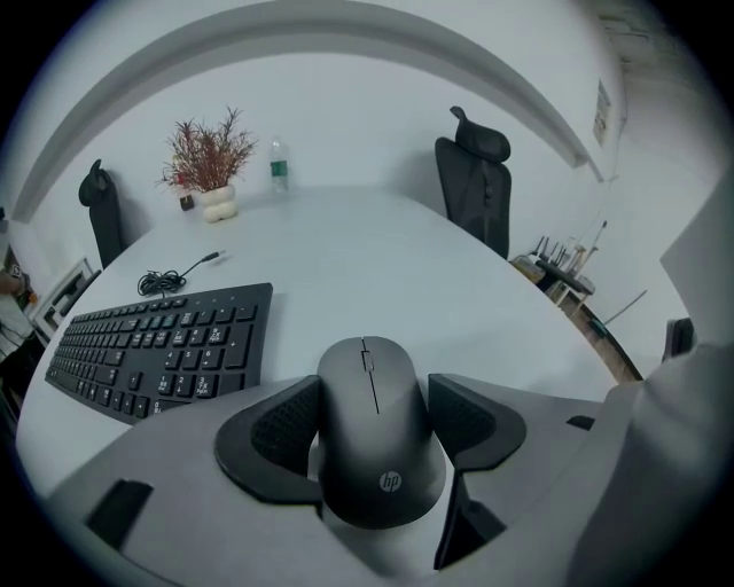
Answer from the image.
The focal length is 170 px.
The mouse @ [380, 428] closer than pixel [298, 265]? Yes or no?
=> Yes
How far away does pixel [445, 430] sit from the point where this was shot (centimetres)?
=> 7 centimetres
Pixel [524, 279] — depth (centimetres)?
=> 23 centimetres
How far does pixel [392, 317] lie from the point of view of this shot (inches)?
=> 6 inches
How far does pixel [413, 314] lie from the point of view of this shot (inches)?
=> 6 inches
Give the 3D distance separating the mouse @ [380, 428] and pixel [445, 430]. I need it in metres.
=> 0.03 metres
